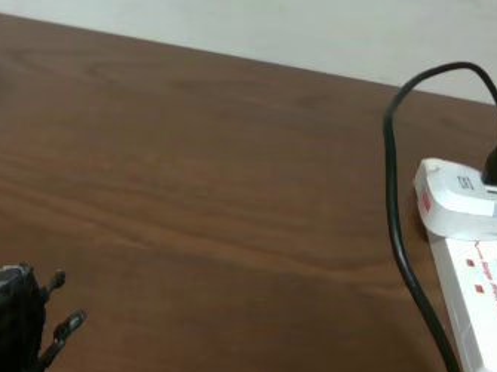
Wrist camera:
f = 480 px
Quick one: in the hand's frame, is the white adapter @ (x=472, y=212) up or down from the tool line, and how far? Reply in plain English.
The gripper should go 0.123 m down.
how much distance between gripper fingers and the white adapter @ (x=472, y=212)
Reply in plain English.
It measures 0.288 m.
